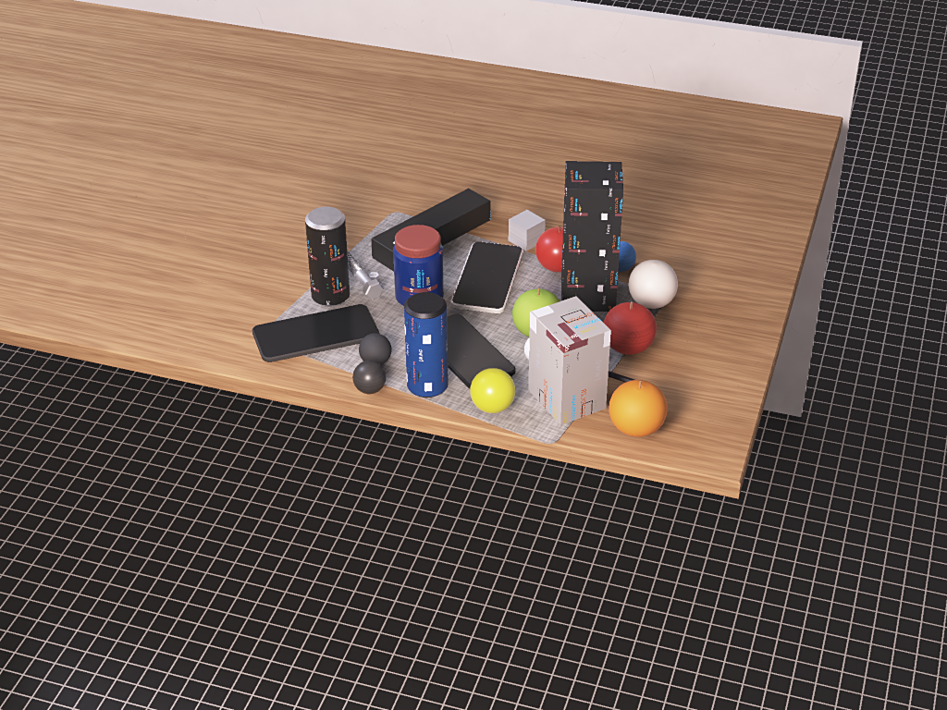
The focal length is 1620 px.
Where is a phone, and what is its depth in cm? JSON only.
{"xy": [487, 277], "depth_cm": 225.6}
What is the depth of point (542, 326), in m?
1.981
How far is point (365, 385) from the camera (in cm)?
204.7
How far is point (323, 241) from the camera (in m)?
2.146
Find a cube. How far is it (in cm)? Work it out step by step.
Location: (525, 229)
Edge pixels: (515, 244), (533, 213)
Span in pixels = √((533 − 515)² + (244 − 213)²) = 36 px
Physical span ≈ 5.2 cm
Depth = focal length × physical span / span in pixels = 1620 × 5.2 / 36 = 234.0 cm
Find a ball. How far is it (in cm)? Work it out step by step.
Location: (492, 390)
Edge pixels: (492, 368), (492, 412)
Span in pixels = 412 − 368 = 44 px
Physical span ≈ 5.5 cm
Depth = focal length × physical span / span in pixels = 1620 × 5.5 / 44 = 202.5 cm
